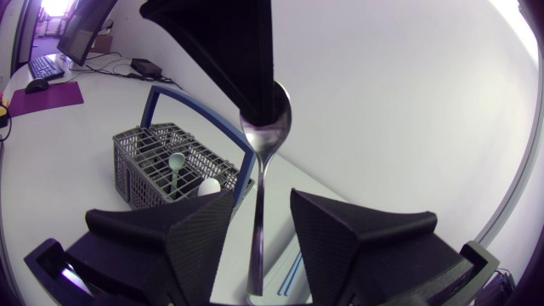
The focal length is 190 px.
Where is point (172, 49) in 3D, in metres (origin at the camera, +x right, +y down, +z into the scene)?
(-0.538, -0.553, 0.954)

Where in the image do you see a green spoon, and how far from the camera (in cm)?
[174, 164], 25.9 cm

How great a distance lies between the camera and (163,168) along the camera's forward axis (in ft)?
0.821

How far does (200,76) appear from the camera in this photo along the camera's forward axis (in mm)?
892

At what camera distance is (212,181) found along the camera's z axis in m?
0.229

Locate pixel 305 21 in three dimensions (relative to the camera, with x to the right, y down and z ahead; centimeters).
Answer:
(15.9, -46.7, 62.5)

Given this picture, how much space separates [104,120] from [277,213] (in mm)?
570

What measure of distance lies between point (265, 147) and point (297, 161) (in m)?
0.655

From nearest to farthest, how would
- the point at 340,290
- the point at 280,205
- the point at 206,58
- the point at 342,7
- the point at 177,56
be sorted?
the point at 340,290 → the point at 206,58 → the point at 280,205 → the point at 342,7 → the point at 177,56

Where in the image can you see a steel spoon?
(258, 184)

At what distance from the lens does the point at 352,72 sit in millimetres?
596

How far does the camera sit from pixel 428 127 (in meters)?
0.499

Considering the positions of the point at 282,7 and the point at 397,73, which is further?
the point at 282,7

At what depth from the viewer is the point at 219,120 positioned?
0.237 meters

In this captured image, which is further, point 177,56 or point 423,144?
point 177,56

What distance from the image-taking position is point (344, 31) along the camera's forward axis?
0.572m

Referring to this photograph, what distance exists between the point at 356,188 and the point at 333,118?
0.279m

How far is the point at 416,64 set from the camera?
1.569ft

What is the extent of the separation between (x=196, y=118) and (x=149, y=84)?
15.24 inches
